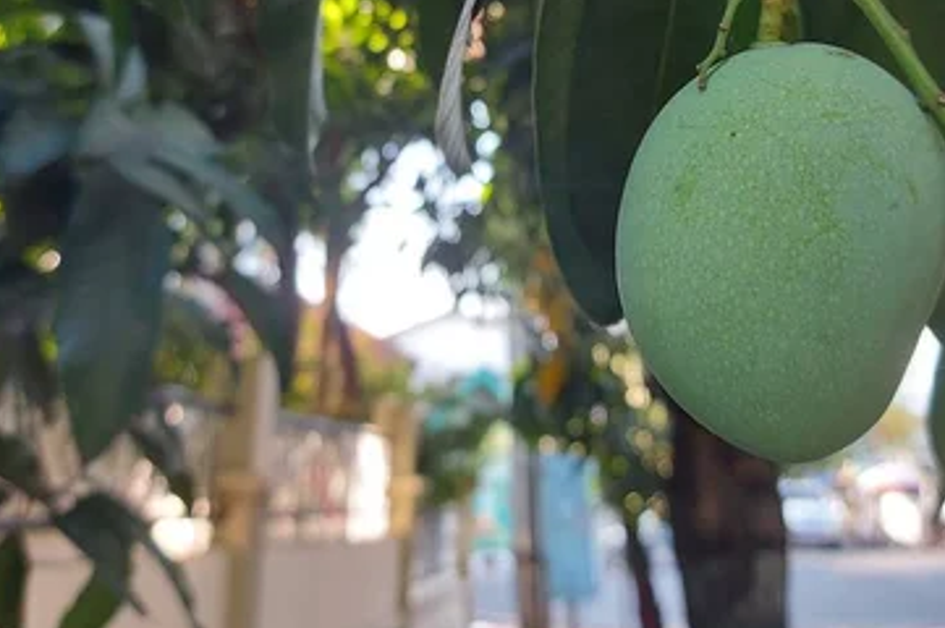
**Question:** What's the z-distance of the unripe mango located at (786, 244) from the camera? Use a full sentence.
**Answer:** The distance from the camera to the unripe mango located at (786, 244) comes out to 48.6 centimetres.

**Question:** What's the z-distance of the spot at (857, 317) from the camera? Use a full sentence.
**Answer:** The distance from the camera to the spot at (857, 317) comes out to 48.3 centimetres.

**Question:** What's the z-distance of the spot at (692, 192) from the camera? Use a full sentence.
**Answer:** The distance from the camera to the spot at (692, 192) comes out to 49.7 centimetres.

